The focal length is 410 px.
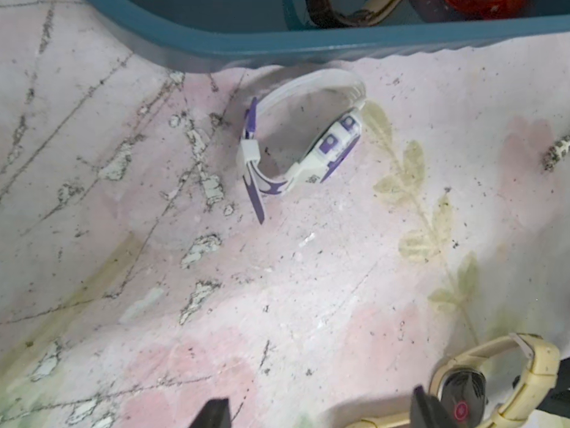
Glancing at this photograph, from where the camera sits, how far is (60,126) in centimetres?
16.0

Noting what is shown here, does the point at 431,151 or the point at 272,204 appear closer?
the point at 272,204

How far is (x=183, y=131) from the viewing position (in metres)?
0.174

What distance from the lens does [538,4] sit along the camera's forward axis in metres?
0.198

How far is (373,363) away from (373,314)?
23 millimetres

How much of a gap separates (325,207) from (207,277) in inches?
2.40

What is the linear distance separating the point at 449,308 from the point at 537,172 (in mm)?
98

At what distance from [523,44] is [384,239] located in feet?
0.478

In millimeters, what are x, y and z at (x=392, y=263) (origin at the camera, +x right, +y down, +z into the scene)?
(55, 23, 207)

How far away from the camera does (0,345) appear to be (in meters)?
0.157

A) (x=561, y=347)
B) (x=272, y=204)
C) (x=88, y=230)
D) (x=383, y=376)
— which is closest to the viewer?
(x=88, y=230)

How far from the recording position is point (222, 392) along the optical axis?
182mm

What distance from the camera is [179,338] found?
0.176m

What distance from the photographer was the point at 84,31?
0.529 ft

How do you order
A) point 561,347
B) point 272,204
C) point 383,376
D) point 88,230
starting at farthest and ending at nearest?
point 561,347 → point 383,376 → point 272,204 → point 88,230

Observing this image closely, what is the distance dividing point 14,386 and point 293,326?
10.5 centimetres

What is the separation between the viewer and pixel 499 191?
0.748 feet

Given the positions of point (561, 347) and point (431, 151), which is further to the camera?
point (561, 347)

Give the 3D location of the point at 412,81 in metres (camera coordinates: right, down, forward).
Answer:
(0.067, -0.065, 0.207)

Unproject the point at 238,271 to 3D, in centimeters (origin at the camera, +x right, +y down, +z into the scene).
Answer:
(-1.9, 2.3, 18.2)

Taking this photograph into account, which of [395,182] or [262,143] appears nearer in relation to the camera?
[262,143]

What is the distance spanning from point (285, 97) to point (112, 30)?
0.072 meters

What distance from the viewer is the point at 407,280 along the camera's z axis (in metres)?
0.210
